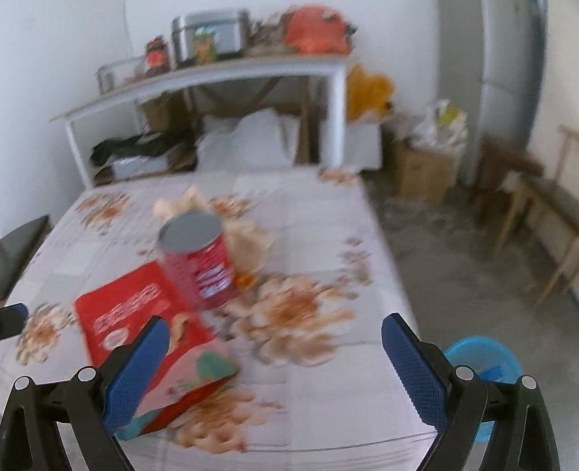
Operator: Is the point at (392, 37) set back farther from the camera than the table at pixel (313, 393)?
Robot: Yes.
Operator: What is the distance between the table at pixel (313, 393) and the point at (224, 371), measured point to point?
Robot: About 8.1 centimetres.
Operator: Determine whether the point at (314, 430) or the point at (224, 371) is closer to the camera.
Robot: The point at (314, 430).
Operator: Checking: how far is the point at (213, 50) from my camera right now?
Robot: About 61.2 centimetres.
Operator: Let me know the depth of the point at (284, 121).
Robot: About 130.5 centimetres.
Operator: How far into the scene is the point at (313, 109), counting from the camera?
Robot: About 154.7 centimetres.
